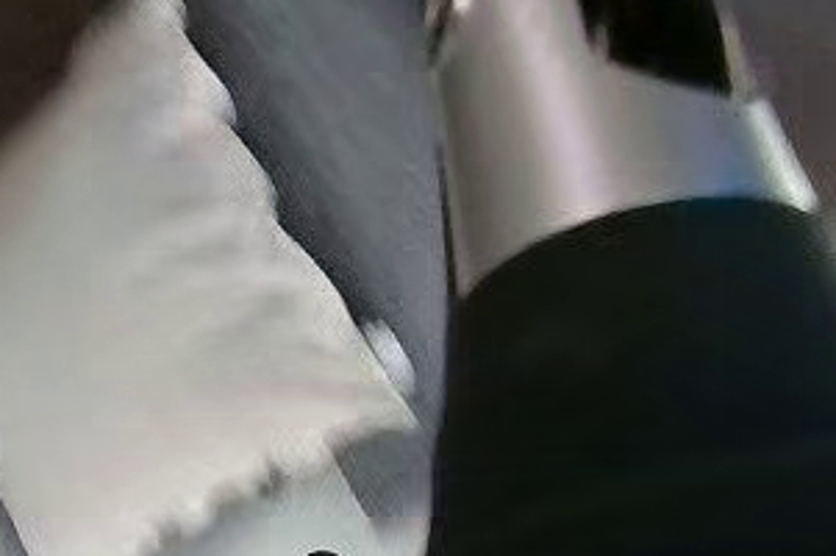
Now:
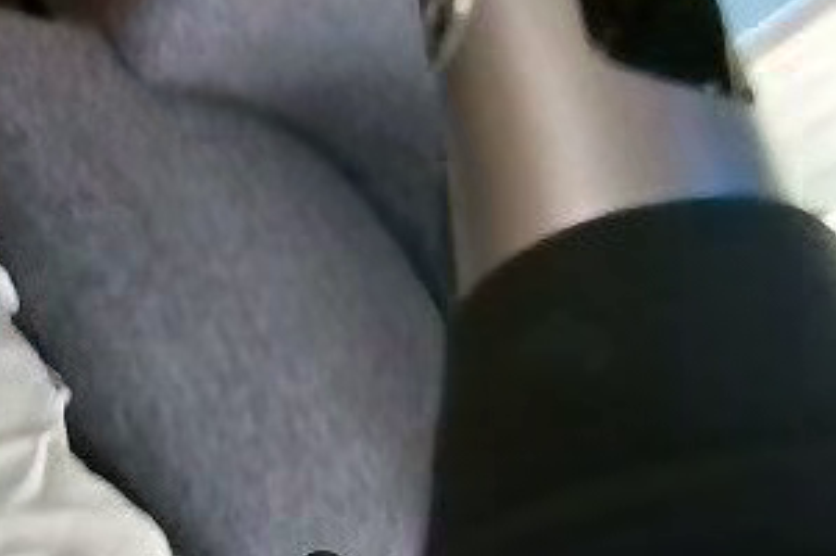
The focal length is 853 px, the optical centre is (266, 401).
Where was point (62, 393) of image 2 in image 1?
[270, 184]
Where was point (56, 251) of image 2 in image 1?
[262, 62]
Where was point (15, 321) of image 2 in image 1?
[233, 124]
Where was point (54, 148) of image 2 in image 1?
out of view
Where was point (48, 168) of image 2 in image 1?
out of view
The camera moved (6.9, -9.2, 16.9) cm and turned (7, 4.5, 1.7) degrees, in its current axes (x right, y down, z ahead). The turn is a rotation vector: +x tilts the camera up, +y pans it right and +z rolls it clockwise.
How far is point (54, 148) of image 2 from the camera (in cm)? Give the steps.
Same point in image 1: out of view, so can't triangulate
Estimated depth ≈ 57.7 cm
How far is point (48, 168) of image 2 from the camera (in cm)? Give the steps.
Same point in image 1: out of view, so can't triangulate
Estimated depth ≈ 56.9 cm
